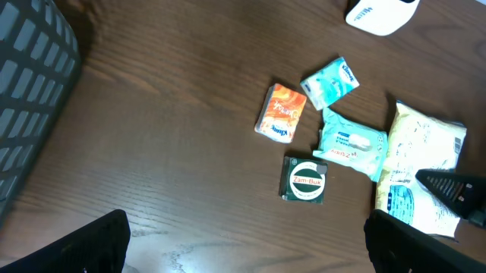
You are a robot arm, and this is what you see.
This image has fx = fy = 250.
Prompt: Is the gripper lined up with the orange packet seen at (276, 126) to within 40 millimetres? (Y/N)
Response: N.

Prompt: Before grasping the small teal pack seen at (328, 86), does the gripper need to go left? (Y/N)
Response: N.

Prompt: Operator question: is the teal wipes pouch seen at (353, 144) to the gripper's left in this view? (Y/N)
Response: N.

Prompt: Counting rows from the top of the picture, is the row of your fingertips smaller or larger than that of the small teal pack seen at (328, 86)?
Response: Larger.

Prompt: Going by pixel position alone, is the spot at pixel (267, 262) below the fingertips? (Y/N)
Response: Y.

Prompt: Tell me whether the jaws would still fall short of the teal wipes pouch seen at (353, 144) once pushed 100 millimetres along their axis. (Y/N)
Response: Y.

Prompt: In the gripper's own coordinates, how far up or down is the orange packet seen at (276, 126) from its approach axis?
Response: 68 millimetres down.

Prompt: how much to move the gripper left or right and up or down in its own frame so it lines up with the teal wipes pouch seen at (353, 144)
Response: 163 millimetres to the right / 100 millimetres down.

